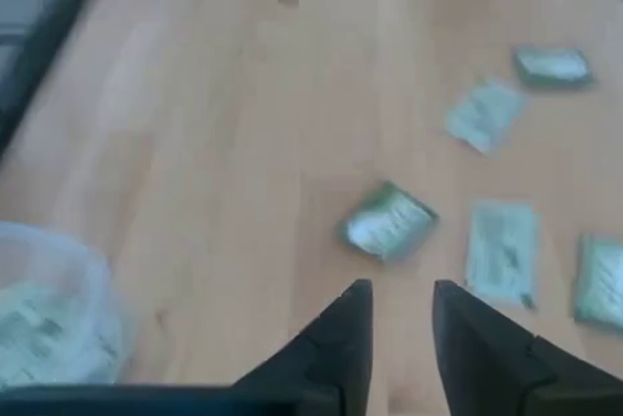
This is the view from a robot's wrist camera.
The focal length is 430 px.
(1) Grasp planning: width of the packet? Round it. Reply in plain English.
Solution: Probably around 4 cm.
